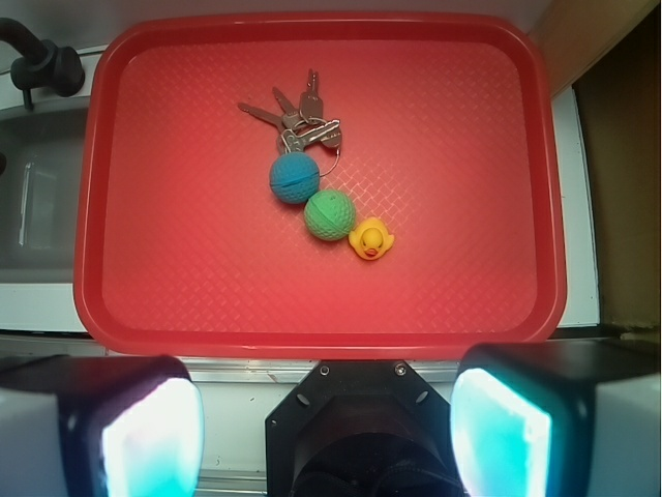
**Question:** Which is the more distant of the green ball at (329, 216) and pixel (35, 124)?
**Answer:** pixel (35, 124)

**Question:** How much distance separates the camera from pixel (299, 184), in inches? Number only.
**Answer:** 10.2

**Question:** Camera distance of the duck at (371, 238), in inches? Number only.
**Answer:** 10.2

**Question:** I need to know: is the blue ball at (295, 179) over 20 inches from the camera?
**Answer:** No

